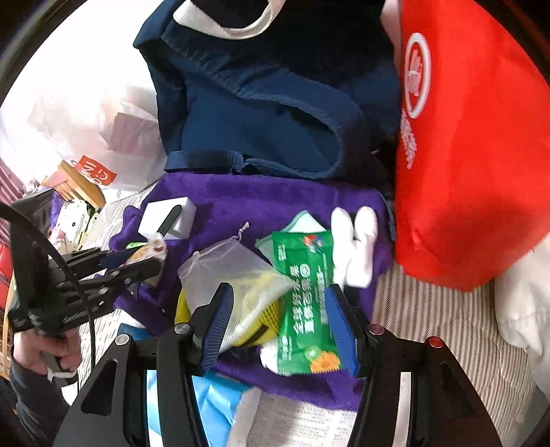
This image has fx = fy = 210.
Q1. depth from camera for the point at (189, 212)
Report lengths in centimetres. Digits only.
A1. 26.7

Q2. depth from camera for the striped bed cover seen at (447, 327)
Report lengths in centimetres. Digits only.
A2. 15.0

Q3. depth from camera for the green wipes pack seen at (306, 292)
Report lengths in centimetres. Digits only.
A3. 16.5

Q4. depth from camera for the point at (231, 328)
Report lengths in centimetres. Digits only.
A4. 14.4

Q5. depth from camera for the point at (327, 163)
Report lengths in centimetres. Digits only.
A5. 22.0

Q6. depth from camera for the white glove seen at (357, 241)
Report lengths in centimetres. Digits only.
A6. 16.3

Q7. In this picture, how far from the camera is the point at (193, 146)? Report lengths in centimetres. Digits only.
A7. 29.3

